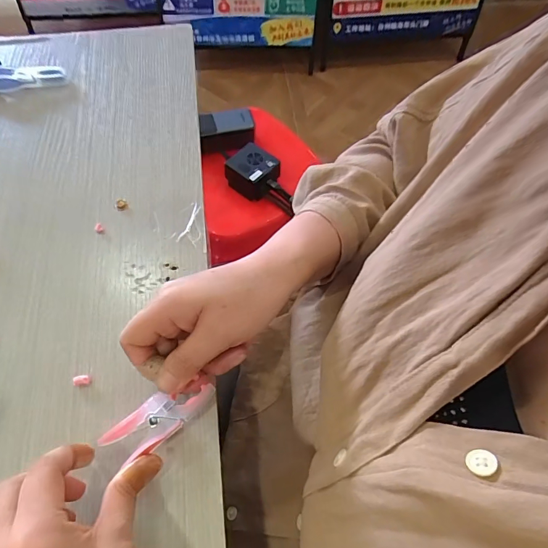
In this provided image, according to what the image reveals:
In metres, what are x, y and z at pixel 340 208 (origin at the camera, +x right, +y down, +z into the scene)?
(0.049, -0.047, 0.305)

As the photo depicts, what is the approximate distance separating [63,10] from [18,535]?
240.2 centimetres

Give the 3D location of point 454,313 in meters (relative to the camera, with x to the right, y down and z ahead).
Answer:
(0.086, 0.021, 0.192)

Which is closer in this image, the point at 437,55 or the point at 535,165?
the point at 535,165

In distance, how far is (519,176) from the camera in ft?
0.66

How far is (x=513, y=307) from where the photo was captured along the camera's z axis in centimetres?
17.6

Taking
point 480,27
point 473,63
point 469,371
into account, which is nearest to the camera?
point 469,371

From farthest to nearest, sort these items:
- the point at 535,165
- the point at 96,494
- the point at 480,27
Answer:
the point at 480,27
the point at 96,494
the point at 535,165

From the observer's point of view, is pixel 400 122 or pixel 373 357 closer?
pixel 373 357

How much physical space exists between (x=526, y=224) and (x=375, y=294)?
0.08 metres

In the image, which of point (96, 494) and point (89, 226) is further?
point (89, 226)

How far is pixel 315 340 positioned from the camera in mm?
317

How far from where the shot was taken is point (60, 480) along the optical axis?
7.01 inches

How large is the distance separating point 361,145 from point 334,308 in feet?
0.50

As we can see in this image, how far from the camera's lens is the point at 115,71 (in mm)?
440

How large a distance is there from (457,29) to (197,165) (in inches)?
77.45

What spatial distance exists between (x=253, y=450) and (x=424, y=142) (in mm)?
297

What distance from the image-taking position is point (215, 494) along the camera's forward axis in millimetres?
235

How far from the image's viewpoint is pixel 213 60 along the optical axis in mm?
1816

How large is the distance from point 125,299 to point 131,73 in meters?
0.28

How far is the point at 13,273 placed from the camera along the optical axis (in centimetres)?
30.8

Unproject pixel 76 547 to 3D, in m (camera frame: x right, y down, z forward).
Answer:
(-0.092, 0.127, 0.158)

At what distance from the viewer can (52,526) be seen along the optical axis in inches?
6.20
